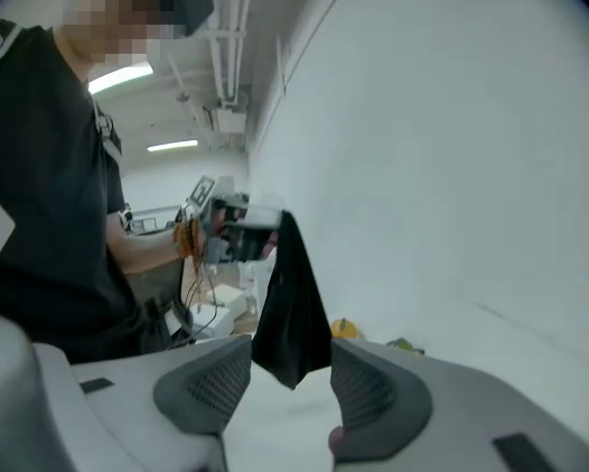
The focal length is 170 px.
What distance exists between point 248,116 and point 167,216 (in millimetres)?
3464

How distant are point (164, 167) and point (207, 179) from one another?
554.4cm

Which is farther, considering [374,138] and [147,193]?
[147,193]

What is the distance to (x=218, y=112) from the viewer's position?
244.5 centimetres

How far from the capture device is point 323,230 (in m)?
0.82

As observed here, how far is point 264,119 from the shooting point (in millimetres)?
2000

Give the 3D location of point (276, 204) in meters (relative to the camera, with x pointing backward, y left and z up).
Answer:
(-1.416, 0.156, 0.267)

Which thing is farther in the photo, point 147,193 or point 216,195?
point 147,193

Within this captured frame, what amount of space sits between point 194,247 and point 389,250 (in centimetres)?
47.3

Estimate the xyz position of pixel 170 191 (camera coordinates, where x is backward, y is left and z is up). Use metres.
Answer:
(-4.181, 3.575, 1.375)

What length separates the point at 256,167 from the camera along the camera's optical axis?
295.4 centimetres

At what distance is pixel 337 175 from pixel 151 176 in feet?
18.30

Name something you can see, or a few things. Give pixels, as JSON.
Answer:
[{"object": "bag", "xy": [292, 309]}]

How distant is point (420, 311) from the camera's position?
1.077ft

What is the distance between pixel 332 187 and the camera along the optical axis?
711 mm

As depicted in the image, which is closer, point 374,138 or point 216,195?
point 216,195

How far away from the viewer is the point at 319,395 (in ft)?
1.10

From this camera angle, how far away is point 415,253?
35.2 centimetres
